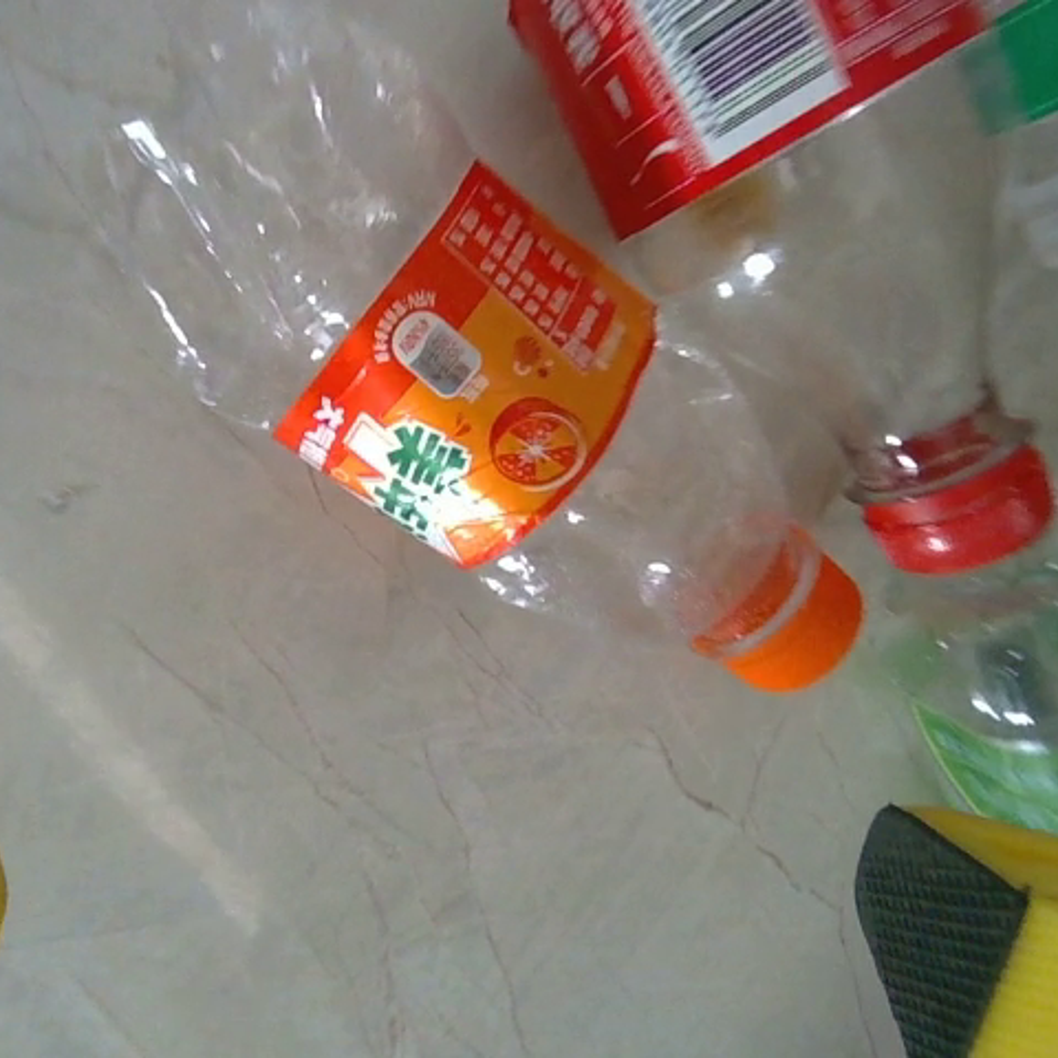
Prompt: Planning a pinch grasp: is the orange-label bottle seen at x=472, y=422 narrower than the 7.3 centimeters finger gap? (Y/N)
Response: Y

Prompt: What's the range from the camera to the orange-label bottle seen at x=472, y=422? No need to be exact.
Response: ~13 centimeters

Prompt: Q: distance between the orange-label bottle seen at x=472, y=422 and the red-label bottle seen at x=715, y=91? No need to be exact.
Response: ~6 centimeters

